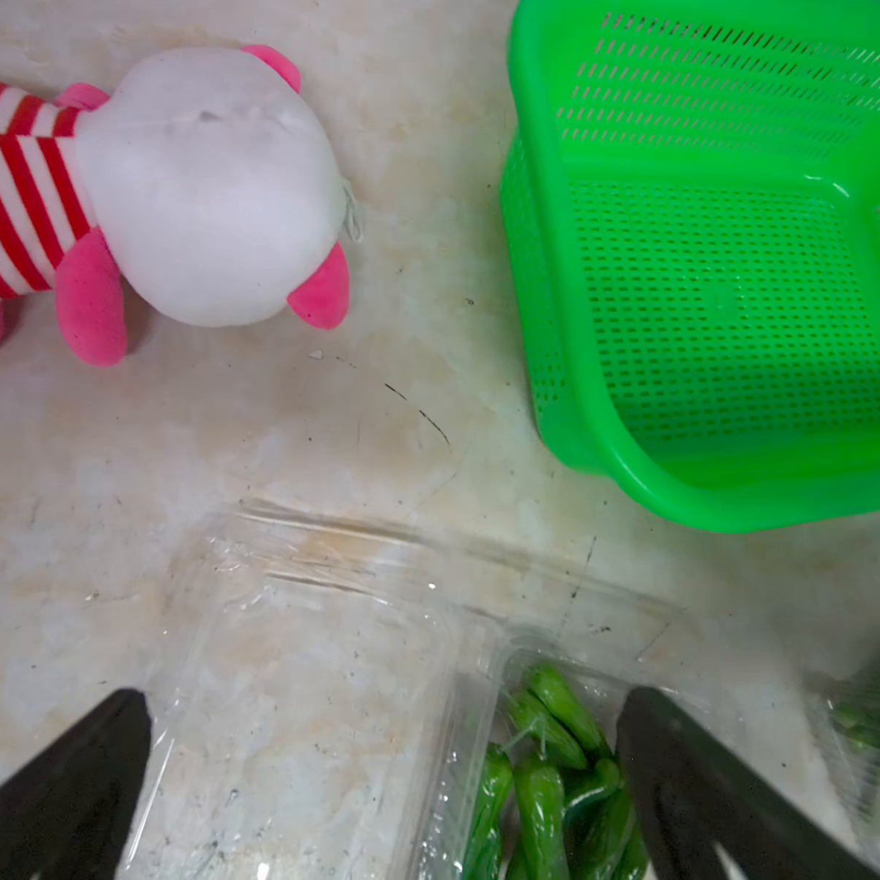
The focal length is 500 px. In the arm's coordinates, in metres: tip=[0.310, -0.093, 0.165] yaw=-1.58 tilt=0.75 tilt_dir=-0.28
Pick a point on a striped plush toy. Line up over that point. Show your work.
Striped plush toy: at (4, 193)
Spot straight below the gripper: (305, 628)
Gap right in the picture: about -0.123 m
Gap up in the picture: about 0.154 m
Picture right, in the arm's axes = (cos(yaw), sin(yaw)) = (cos(-1.58), sin(-1.58)) = (-0.009, -1.000)
Picture up, in the arm's axes = (-sin(yaw), cos(yaw)) = (1.000, -0.009)
Move = gap right * picture right + gap up * picture up = -0.123 * (-0.009, -1.000) + 0.154 * (1.000, -0.009) = (0.155, 0.122) m
New position = tip + move = (0.310, -0.093) + (0.155, 0.122) = (0.465, 0.029) m
Length of the move = sqrt(0.155^2 + 0.122^2) = 0.197 m
Lined up before moving (within 0.02 m)? 0.197 >= 0.02, so no
